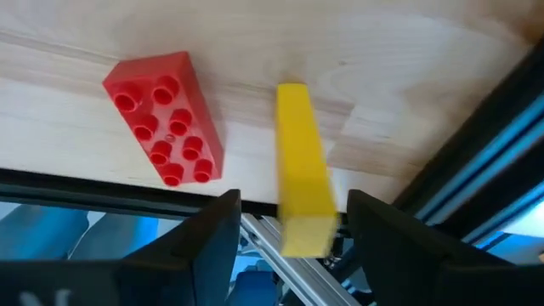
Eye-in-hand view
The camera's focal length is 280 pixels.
The displacement from the fingertips to the red brick at <166, 118> in the end-effector frame is 56 mm left, 27 mm up and 21 mm forward.
The yellow brick at <299, 168> sits 22 mm from the gripper's fingertips.
